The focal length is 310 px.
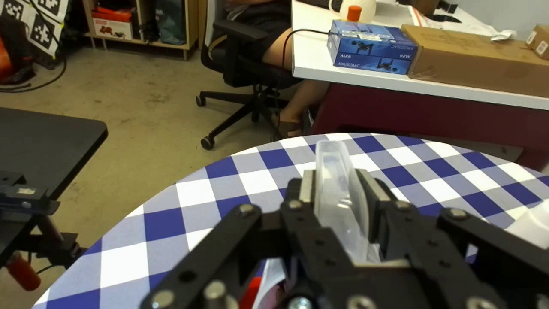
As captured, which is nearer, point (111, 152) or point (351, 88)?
point (351, 88)

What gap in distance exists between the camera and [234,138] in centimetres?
163.6

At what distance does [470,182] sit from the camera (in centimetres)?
49.8

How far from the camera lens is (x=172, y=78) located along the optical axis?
6.616 ft

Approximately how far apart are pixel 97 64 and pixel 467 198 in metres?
2.218

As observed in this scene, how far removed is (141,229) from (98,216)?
0.982m

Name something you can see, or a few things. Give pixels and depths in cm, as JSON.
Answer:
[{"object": "blue box", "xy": [371, 45], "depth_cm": 74.7}]

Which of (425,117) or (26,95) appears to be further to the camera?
(26,95)

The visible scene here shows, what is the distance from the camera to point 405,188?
0.467m

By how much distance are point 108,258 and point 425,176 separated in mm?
449

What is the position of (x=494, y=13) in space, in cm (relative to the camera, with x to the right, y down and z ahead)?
(79.6, -50.9, 113.7)

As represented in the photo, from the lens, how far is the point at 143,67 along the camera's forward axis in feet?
6.837

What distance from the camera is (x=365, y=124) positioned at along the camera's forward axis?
906 mm

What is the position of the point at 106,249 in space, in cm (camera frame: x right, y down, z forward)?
(-17.6, 9.9, 33.0)

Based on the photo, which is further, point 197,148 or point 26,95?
point 26,95

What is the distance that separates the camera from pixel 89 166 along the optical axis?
4.457 feet

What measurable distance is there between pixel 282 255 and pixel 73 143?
1.363ft

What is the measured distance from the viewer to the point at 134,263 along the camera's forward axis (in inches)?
12.77
